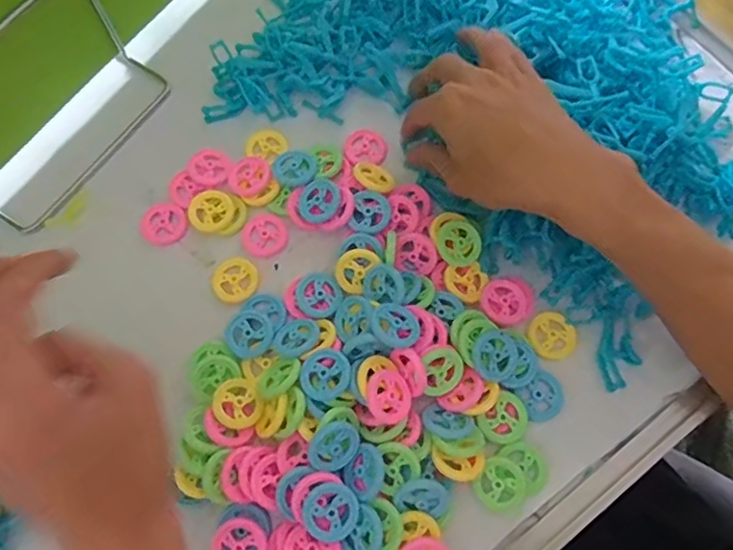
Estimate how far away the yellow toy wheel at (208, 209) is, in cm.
36.8
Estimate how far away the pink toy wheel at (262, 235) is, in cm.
36.8
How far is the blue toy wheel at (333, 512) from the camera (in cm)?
29.4
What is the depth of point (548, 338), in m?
0.342
